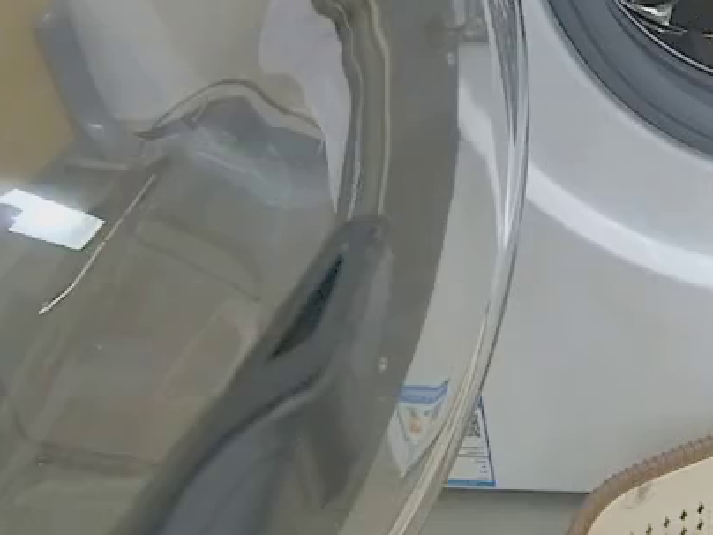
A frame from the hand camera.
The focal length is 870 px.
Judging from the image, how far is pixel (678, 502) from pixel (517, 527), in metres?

0.19 metres

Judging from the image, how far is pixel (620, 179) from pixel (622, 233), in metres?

0.04 metres

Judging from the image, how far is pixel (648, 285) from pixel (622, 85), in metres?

0.13 metres

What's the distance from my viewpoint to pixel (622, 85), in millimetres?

466 millimetres

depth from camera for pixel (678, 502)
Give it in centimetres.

54 centimetres

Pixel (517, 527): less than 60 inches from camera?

yes

